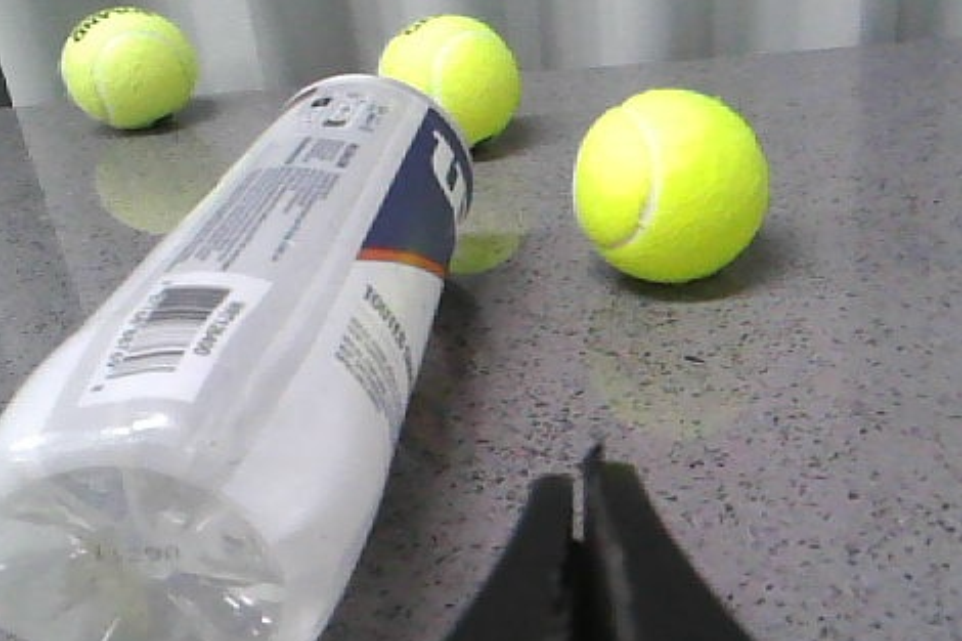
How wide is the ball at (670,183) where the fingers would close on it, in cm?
6.5 cm
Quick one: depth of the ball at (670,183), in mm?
319 mm
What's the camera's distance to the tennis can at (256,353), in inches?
7.7 in
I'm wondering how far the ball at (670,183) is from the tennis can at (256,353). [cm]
16.0 cm
